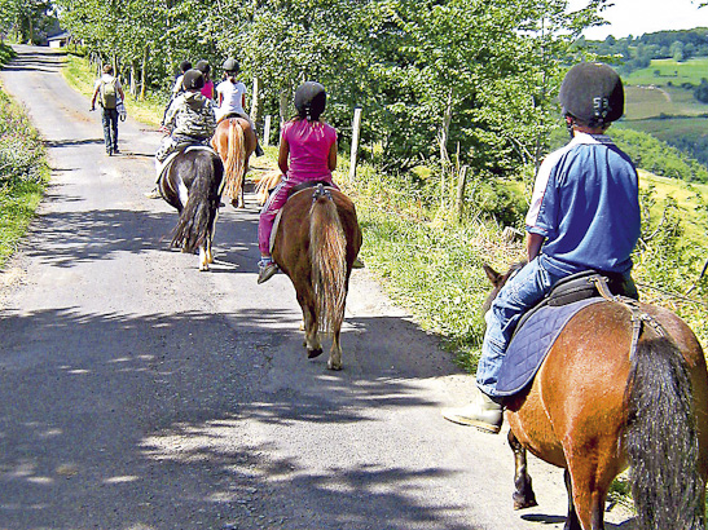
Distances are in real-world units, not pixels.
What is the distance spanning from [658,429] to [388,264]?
23.7 feet

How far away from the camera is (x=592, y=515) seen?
3458 millimetres

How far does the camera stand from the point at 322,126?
285 inches

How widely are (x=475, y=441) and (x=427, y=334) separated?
2480 mm

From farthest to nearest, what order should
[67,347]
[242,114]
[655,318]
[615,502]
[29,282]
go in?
1. [242,114]
2. [29,282]
3. [67,347]
4. [615,502]
5. [655,318]

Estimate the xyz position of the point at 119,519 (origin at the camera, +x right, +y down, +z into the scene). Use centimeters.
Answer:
(-136, 147, 413)

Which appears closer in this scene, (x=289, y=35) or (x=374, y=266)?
(x=374, y=266)

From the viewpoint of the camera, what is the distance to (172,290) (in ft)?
29.4

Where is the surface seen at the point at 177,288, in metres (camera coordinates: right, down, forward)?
(-2.23, 0.30, 9.03)

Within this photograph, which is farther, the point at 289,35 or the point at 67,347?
the point at 289,35

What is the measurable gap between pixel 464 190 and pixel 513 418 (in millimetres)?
10127

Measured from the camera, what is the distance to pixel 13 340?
7.13 meters

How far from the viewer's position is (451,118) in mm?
21083

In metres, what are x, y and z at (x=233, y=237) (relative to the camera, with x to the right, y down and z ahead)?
(-1.99, -0.46, 11.83)

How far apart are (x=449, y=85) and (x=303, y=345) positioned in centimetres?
1426

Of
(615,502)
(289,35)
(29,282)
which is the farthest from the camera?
(289,35)

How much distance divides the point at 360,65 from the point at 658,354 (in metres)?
17.4

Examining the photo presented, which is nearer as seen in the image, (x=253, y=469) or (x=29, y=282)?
(x=253, y=469)

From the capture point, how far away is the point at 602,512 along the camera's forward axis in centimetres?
345

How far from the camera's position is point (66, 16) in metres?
49.0

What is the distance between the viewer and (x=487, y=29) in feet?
59.9

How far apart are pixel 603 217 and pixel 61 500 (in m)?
3.52

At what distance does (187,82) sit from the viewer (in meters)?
9.91
